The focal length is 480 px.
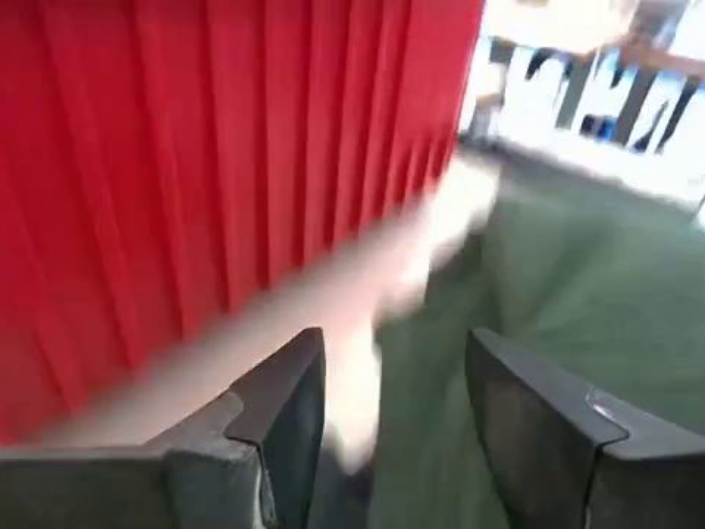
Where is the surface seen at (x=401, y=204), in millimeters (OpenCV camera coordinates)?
(42, -51, 406)

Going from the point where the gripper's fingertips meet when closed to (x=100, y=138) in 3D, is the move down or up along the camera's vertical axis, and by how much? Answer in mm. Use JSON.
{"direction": "up", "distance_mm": 67}

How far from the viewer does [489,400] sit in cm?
9.0

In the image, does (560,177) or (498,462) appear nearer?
(498,462)

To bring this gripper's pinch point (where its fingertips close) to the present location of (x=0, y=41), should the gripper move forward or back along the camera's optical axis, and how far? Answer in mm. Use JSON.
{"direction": "forward", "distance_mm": 29}

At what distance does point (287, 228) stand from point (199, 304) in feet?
0.23

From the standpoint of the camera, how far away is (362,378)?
282mm

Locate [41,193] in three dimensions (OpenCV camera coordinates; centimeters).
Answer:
(-11.1, -2.5, 16.8)

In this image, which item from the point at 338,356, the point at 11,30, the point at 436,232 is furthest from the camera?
the point at 436,232

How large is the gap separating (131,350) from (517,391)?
208 millimetres

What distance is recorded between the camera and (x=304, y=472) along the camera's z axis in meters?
0.08

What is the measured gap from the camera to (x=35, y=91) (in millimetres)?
152

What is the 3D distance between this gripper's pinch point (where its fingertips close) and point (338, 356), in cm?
19.1

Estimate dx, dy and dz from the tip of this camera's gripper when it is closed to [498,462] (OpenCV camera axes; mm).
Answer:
(17, 17, -23)

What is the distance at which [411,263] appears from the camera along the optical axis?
398 millimetres

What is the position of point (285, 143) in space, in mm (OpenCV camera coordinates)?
(-36, -66, 258)

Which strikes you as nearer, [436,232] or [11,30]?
[11,30]

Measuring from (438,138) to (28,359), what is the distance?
33.1 centimetres

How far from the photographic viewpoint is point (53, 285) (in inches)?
7.37

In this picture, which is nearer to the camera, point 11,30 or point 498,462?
point 498,462

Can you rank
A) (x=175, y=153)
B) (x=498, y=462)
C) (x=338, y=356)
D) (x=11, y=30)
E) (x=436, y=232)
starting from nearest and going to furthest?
1. (x=498, y=462)
2. (x=11, y=30)
3. (x=175, y=153)
4. (x=338, y=356)
5. (x=436, y=232)

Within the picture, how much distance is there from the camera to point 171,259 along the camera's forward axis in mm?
230

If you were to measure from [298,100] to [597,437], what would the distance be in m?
0.23

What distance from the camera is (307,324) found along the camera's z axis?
31.6 cm

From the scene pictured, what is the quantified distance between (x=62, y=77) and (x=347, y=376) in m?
0.20

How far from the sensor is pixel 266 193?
0.862ft

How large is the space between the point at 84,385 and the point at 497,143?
1.946 feet
